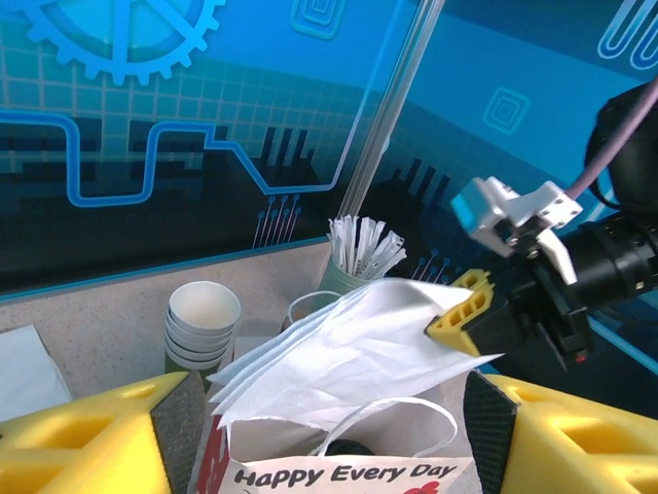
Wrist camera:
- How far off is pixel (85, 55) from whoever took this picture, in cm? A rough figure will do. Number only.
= 53
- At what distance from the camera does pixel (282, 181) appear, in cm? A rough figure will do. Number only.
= 91
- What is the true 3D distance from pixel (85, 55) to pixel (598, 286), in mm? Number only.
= 641
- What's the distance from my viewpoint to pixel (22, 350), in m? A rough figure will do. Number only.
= 0.50
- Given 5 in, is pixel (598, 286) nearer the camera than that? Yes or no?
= no
